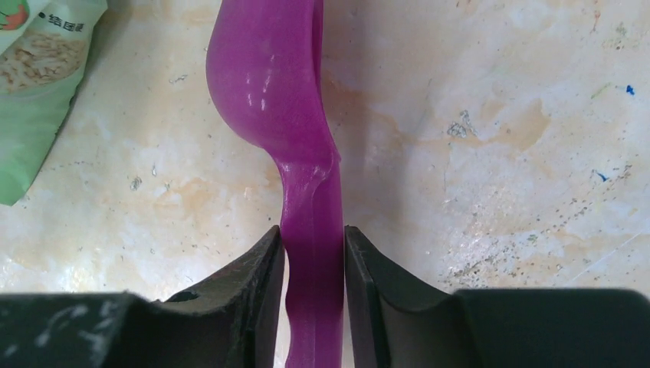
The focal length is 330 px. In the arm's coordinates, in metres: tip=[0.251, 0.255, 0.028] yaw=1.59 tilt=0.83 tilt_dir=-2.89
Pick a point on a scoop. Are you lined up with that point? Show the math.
Scoop: pixel (263, 64)
Spot straight below the gripper: (316, 231)
Error right in the picture ≈ -0.009 m
Error up in the picture ≈ 0.063 m
Picture right, in the arm's axes = (cos(yaw), sin(yaw)) = (cos(1.59), sin(1.59)) = (-0.019, 1.000)
Picture up, in the arm's axes = (-sin(yaw), cos(yaw)) = (-1.000, -0.019)
Move = error right × picture right + error up × picture up = -0.009 × (-0.019, 1.000) + 0.063 × (-1.000, -0.019) = (-0.063, -0.010) m
Target = tip + move = (0.251, 0.255) + (-0.063, -0.010) = (0.188, 0.245) m
Distance to move = √((-0.063)² + (-0.010)²) = 0.064 m
Lined up (within 0.02 m)? 0.064 ≥ 0.02, so no
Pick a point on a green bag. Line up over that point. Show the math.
Green bag: pixel (46, 26)
Spot straight below the gripper: (316, 231)
Error right in the picture ≈ -0.102 m
Error up in the picture ≈ 0.084 m
Picture right, in the arm's axes = (cos(yaw), sin(yaw)) = (cos(1.59), sin(1.59)) = (-0.019, 1.000)
Picture up, in the arm's axes = (-sin(yaw), cos(yaw)) = (-1.000, -0.019)
Move = error right × picture right + error up × picture up = -0.102 × (-0.019, 1.000) + 0.084 × (-1.000, -0.019) = (-0.082, -0.104) m
Target = tip + move = (0.251, 0.255) + (-0.082, -0.104) = (0.169, 0.151) m
Distance to move = √((-0.082)² + (-0.104)²) = 0.132 m
Already lined up (within 0.02 m)? 0.132 ≥ 0.02, so no
